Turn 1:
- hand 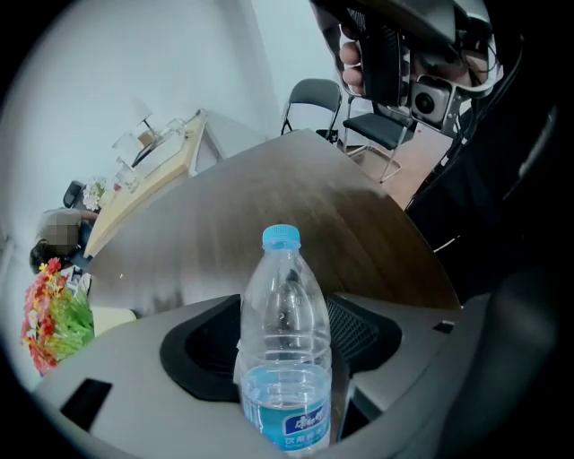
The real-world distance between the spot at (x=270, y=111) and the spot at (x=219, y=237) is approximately 55 in.
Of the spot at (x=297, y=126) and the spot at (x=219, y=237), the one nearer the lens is the spot at (x=219, y=237).
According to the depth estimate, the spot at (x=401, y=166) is 42 in from the camera.
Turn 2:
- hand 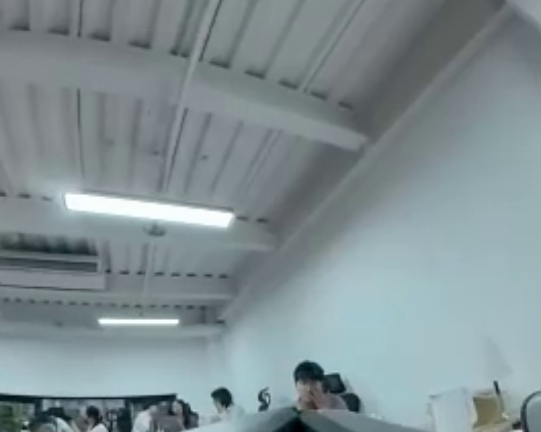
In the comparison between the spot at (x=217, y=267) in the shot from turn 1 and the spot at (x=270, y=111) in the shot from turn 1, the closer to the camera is the spot at (x=217, y=267) in the shot from turn 1.
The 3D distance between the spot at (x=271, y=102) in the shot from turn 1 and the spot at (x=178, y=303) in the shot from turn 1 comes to 60 in.
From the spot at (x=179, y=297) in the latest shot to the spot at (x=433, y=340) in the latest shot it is 152 in.
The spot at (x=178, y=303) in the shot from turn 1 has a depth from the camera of 7 in.
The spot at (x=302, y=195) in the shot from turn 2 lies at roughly 126 in from the camera.
